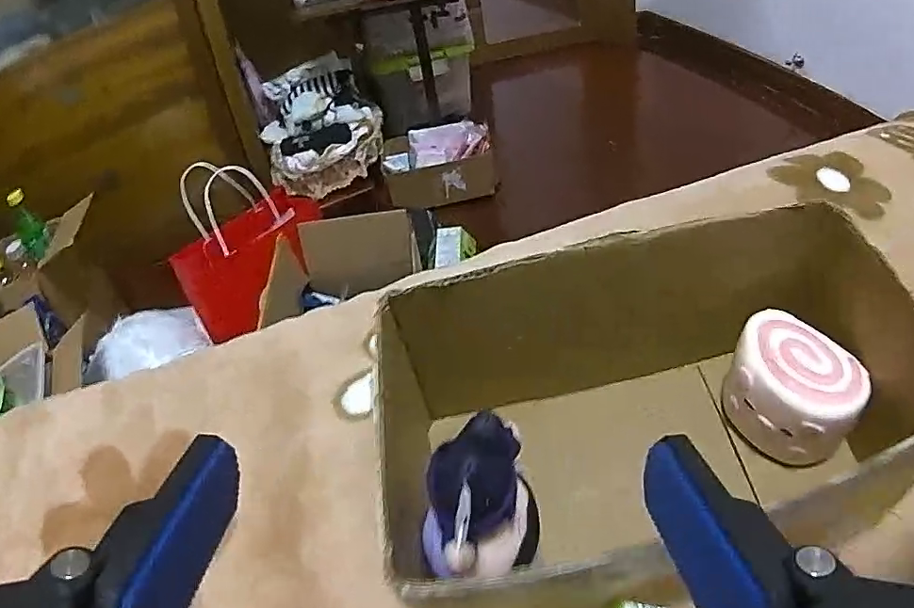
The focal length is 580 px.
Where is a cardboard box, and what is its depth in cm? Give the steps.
Position in the image: (353, 254)
Edges: (267, 281), (414, 231)
Span in the image = √((414 − 267)² + (281 − 231)²) = 155 px
True span ≈ 21.4 cm
Distance from the camera = focal length × true span ÷ span in the image = 580 × 21.4 ÷ 155 = 80.1 cm
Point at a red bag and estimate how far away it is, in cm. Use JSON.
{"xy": [222, 271], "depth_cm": 78.7}
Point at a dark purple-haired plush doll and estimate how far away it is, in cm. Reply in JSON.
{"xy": [484, 518], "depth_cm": 19.6}
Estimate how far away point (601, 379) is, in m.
0.327
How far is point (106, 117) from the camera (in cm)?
111.4
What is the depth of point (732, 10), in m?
1.597
